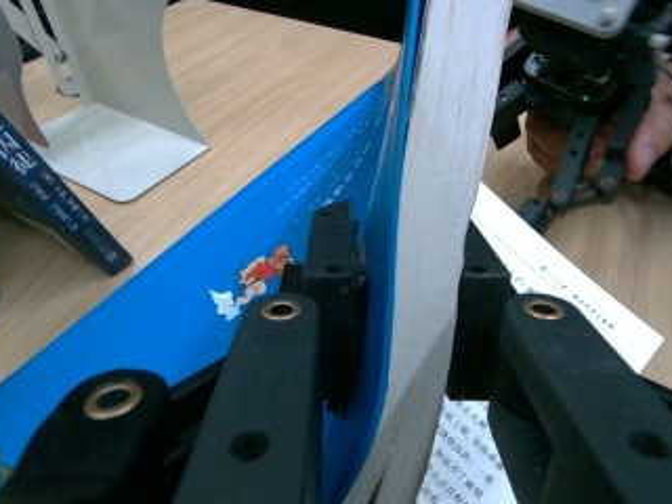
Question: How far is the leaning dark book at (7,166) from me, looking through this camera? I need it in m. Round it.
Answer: 0.19 metres

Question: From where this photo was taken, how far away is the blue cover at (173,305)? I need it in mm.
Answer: 246 millimetres

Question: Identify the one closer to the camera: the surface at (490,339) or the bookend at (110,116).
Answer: The surface at (490,339)

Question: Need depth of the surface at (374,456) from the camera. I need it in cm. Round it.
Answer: 8 centimetres

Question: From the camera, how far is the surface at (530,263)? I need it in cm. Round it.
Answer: 24 centimetres

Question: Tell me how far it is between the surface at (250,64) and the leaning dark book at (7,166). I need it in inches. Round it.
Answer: 13 inches

